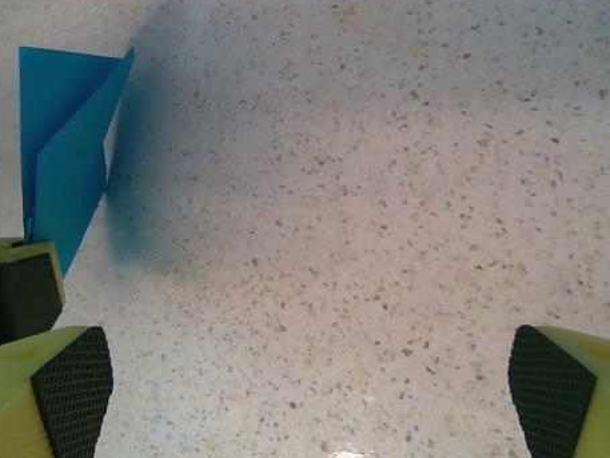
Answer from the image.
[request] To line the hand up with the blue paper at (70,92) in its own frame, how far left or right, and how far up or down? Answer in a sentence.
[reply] To line the gripper up with the blue paper at (70,92) in its own frame, it should move 0.140 meters left and 0.029 meters down.
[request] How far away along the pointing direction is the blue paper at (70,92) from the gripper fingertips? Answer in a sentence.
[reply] The gripper's remaining advance to be level with the blue paper at (70,92) is 0.224 meters.
